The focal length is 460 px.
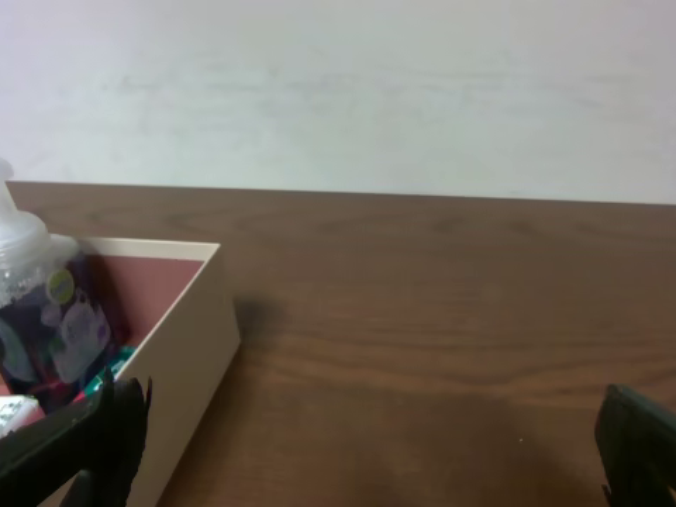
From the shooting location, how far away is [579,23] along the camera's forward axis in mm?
471

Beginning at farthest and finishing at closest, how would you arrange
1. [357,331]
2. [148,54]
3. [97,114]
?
1. [97,114]
2. [148,54]
3. [357,331]

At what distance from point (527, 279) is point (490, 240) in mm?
81

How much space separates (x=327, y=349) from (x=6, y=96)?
24.44 inches

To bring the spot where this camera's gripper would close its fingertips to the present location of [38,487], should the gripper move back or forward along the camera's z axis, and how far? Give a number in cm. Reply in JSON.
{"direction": "back", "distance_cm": 2.5}

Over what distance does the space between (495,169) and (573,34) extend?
172 mm

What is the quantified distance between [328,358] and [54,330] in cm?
18.5

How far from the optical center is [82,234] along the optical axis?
0.562m

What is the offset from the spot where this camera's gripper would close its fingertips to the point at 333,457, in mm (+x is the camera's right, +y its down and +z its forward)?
(-9, 90, 184)

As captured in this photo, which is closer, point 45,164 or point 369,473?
point 369,473

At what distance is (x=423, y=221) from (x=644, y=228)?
253mm

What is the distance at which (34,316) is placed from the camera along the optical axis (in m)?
0.294

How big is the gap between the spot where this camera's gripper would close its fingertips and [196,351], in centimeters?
22.7

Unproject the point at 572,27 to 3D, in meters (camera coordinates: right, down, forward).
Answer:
(0.255, -0.245, 0.474)

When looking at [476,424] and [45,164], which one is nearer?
[476,424]

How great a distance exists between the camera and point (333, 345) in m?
0.366

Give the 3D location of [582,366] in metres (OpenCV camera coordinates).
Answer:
(0.181, 0.084, 0.325)

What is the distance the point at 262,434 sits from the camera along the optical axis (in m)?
0.298

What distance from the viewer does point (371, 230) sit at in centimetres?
53.2

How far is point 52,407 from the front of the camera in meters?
0.318

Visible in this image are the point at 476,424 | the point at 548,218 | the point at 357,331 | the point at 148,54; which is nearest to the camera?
the point at 476,424

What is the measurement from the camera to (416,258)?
473mm

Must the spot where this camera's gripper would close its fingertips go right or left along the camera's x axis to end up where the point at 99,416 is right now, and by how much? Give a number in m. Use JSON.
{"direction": "left", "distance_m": 0.048}

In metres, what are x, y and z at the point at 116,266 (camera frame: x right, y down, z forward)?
(-0.167, 0.010, 0.357)

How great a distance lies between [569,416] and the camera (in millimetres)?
290

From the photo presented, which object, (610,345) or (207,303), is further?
(610,345)

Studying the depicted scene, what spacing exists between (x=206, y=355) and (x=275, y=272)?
0.163m
